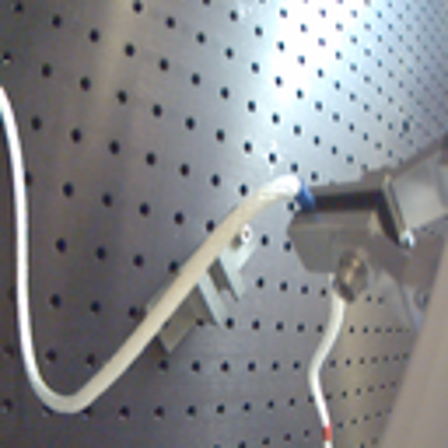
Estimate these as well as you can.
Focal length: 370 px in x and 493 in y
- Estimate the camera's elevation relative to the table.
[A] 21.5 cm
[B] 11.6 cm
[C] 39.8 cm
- [A] 21.5 cm
